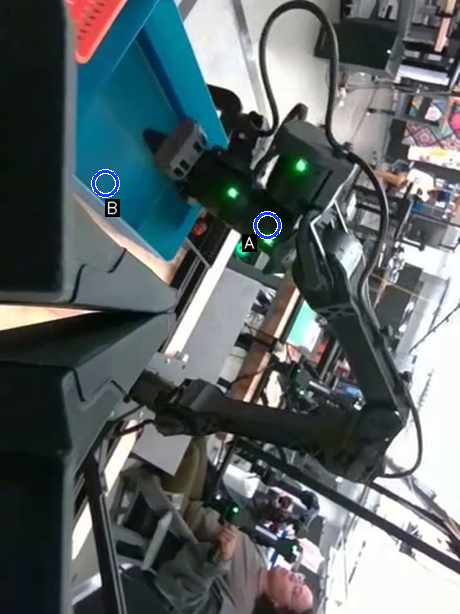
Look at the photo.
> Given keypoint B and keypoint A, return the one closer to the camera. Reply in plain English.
Between keypoint B and keypoint A, the one more in the foreground is keypoint A.
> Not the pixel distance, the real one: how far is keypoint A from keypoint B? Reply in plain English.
The real-world distance between keypoint A and keypoint B is approximately 20.2 centimetres.
